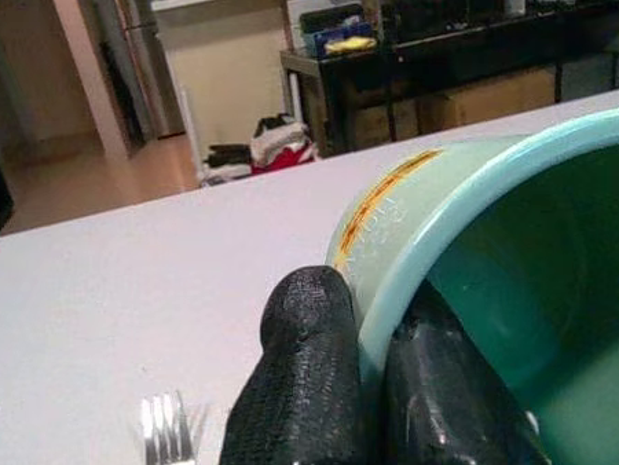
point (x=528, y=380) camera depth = 5.8 inches.
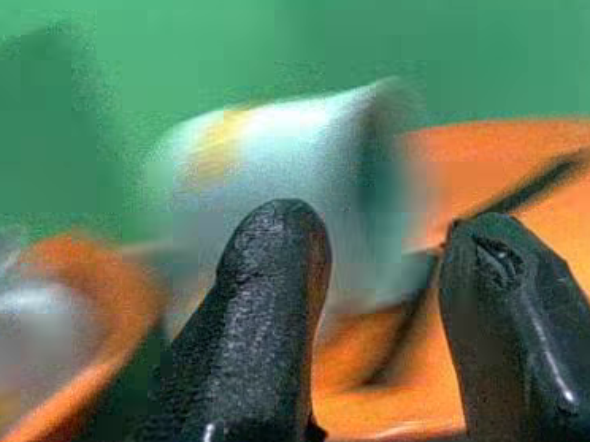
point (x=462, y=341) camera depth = 3.3 inches.
